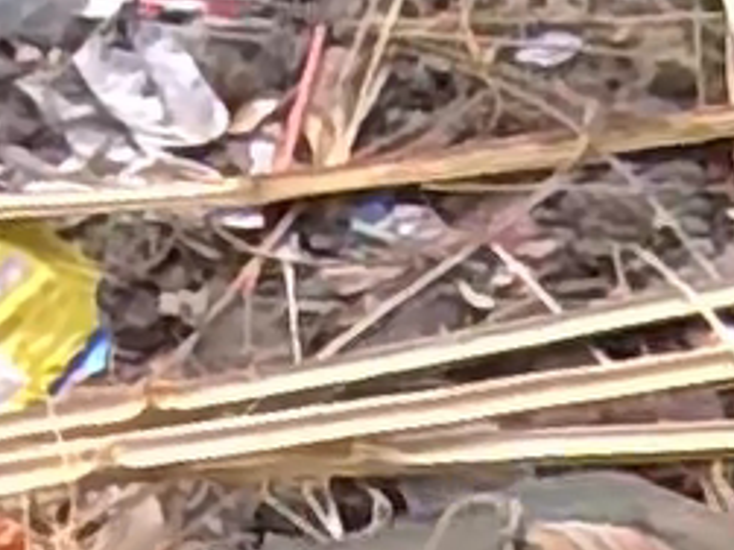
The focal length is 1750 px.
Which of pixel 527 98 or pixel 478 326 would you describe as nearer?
pixel 478 326

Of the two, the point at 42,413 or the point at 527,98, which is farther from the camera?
the point at 527,98

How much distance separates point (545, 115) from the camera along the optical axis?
4.005 feet

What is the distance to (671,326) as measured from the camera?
43.27 inches

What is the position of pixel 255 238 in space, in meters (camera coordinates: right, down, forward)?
(-0.071, -0.023, 1.124)

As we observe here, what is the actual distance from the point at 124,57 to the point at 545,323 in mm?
345

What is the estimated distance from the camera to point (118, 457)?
960mm

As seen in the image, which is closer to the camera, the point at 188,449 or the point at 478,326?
the point at 188,449

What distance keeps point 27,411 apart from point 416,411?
22.6 cm

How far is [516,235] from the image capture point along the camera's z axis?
114.7 centimetres

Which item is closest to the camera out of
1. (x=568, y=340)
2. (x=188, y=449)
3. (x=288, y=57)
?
(x=188, y=449)

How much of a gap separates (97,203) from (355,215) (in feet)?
0.547

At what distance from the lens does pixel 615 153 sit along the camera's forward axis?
3.938 ft

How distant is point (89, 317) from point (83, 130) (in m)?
0.149

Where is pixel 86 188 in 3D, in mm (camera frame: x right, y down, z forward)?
(-182, -57, 1135)

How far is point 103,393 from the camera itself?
1030 mm

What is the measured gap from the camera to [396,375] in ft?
3.432

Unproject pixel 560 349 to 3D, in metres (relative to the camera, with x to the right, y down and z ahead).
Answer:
(0.116, 0.046, 1.085)

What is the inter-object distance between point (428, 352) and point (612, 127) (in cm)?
23.7

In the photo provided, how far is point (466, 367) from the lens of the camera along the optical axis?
42.05 inches

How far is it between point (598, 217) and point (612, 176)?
36 mm

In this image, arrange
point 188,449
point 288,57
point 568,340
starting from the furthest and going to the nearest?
point 288,57, point 568,340, point 188,449

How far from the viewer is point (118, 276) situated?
1.097 metres
